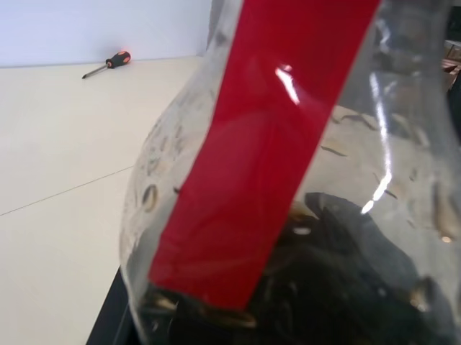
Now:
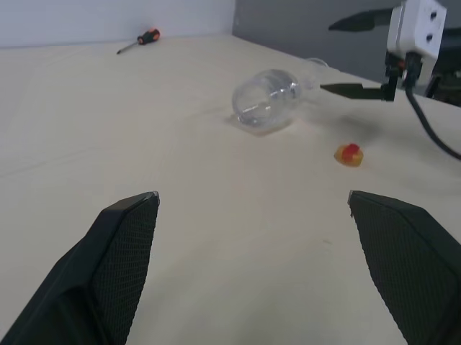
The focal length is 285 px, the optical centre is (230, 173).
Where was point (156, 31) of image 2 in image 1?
[127, 54]
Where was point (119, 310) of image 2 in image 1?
on the gripper
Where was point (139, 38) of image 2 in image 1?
[108, 61]
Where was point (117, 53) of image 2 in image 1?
[83, 78]
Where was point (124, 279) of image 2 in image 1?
on the gripper
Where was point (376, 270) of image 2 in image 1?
on the gripper
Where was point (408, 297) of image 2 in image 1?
on the gripper
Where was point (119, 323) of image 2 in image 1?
on the gripper
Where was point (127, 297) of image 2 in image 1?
on the gripper
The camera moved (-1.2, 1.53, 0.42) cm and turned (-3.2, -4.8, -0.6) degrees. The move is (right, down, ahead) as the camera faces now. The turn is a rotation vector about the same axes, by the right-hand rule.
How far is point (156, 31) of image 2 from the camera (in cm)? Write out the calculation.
In image 1: (127, 54)
Lens distortion: small
Without the rotation = (127, 54) rotated by (3.2, 4.8, 0.6) degrees = (152, 37)
Disparity in y = 37 - 31 = 6 px, too small to triangulate
Depth by eye: about 70.7 cm
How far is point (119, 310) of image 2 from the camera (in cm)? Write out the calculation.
In image 1: it moves with the camera, so can't triangulate
Depth by eye: about 6.7 cm
